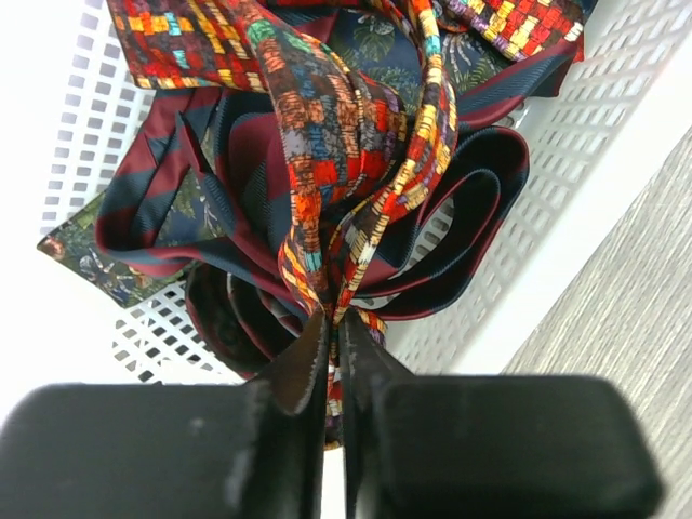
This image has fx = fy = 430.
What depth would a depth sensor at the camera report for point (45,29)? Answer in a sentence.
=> The camera is separated from point (45,29) by 20.7cm.
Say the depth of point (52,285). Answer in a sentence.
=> Looking through the camera, point (52,285) is about 26.1cm away.
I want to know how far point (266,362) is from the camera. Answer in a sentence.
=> The camera is separated from point (266,362) by 26.3cm.
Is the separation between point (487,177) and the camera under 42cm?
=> Yep
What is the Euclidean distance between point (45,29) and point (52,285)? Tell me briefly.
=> Straight-line distance, point (45,29) to point (52,285): 14.4cm.
